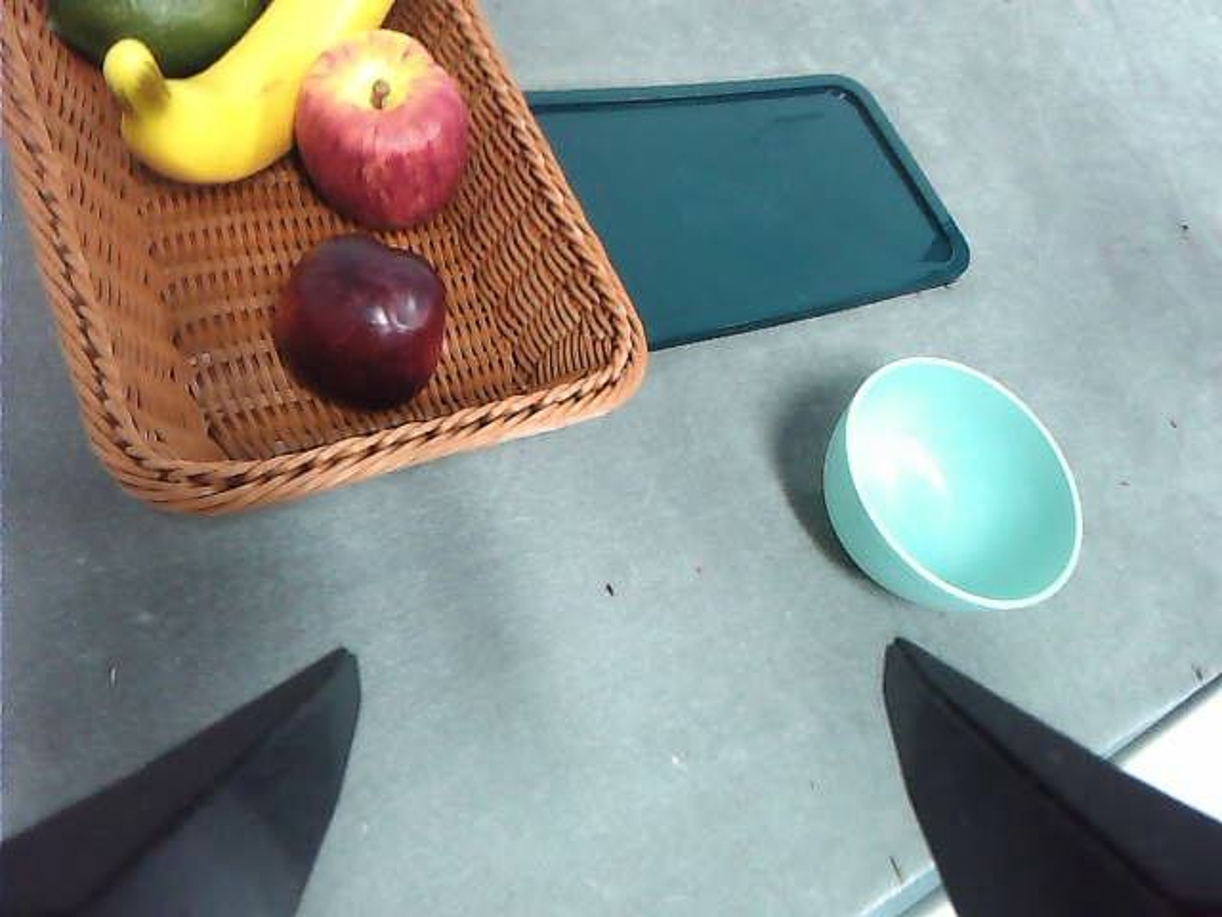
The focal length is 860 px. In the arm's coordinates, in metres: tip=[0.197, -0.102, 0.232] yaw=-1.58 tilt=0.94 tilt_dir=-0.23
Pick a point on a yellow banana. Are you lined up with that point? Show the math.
Yellow banana: pixel (239, 98)
Where the gripper would land if lowered straight down: (452, 861)
Error right in the picture ≈ -0.117 m
Error up in the picture ≈ 0.258 m
Picture right, in the arm's axes = (cos(yaw), sin(yaw)) = (cos(-1.58), sin(-1.58)) = (-0.009, -1.000)
Picture up, in the arm's axes = (-sin(yaw), cos(yaw)) = (1.000, -0.009)
Move = error right · picture right + error up · picture up = -0.117 · (-0.009, -1.000) + 0.258 · (1.000, -0.009) = (0.259, 0.115) m
Target = tip + move = (0.197, -0.102) + (0.259, 0.115) = (0.456, 0.013) m
Distance to move = √(0.259² + 0.115²) = 0.283 m
Lined up (within 0.02 m)? 0.283 ≥ 0.02, so no
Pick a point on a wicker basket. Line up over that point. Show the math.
Wicker basket: pixel (556, 268)
Where the gripper would land if lowered straight down: (452, 861)
Error right in the picture ≈ 0.014 m
Error up in the picture ≈ 0.223 m
Picture right, in the arm's axes = (cos(yaw), sin(yaw)) = (cos(-1.58), sin(-1.58)) = (-0.009, -1.000)
Picture up, in the arm's axes = (-sin(yaw), cos(yaw)) = (1.000, -0.009)
Move = error right · picture right + error up · picture up = 0.014 · (-0.009, -1.000) + 0.223 · (1.000, -0.009) = (0.223, -0.016) m
Target = tip + move = (0.197, -0.102) + (0.223, -0.016) = (0.420, -0.118) m
Distance to move = √(0.223² + (-0.016)²) = 0.224 m
Lined up before moving (within 0.02 m)? 0.224 ≥ 0.02, so no
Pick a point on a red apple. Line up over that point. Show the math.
Red apple: pixel (384, 128)
Where the gripper would land if lowered straight down: (452, 861)
Error right in the picture ≈ -0.062 m
Error up in the picture ≈ 0.247 m
Picture right, in the arm's axes = (cos(yaw), sin(yaw)) = (cos(-1.58), sin(-1.58)) = (-0.009, -1.000)
Picture up, in the arm's axes = (-sin(yaw), cos(yaw)) = (1.000, -0.009)
Move = error right · picture right + error up · picture up = -0.062 · (-0.009, -1.000) + 0.247 · (1.000, -0.009) = (0.248, 0.060) m
Target = tip + move = (0.197, -0.102) + (0.248, 0.060) = (0.445, -0.042) m
Distance to move = √(0.248² + 0.060²) = 0.255 m
Lined up before moving (within 0.02 m)? 0.255 ≥ 0.02, so no
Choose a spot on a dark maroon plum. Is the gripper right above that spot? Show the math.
Dark maroon plum: pixel (359, 318)
Where the gripper would land if lowered straight down: (452, 861)
Error right in the picture ≈ -0.059 m
Error up in the picture ≈ 0.164 m
Picture right, in the arm's axes = (cos(yaw), sin(yaw)) = (cos(-1.58), sin(-1.58)) = (-0.009, -1.000)
Picture up, in the arm's axes = (-sin(yaw), cos(yaw)) = (1.000, -0.009)
Move = error right · picture right + error up · picture up = -0.059 · (-0.009, -1.000) + 0.164 · (1.000, -0.009) = (0.165, 0.058) m
Target = tip + move = (0.197, -0.102) + (0.165, 0.058) = (0.362, -0.044) m
Distance to move = √(0.165² + 0.058²) = 0.175 m
Lined up (within 0.02 m)? 0.175 ≥ 0.02, so no
